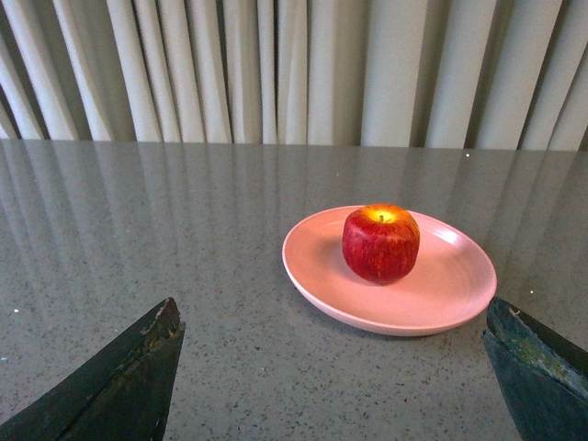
[INFO] the plate at pixel [433, 308] to the apple at pixel [380, 243] dist: 7 centimetres
[INFO] Euclidean point [437, 155]–point [323, 412]: 58 centimetres
[INFO] depth to the plate at pixel [433, 308]: 31 centimetres
[INFO] nearest pick (point [514, 113], the apple at pixel [380, 243]): the apple at pixel [380, 243]
[INFO] point [265, 412] depth value: 23 centimetres
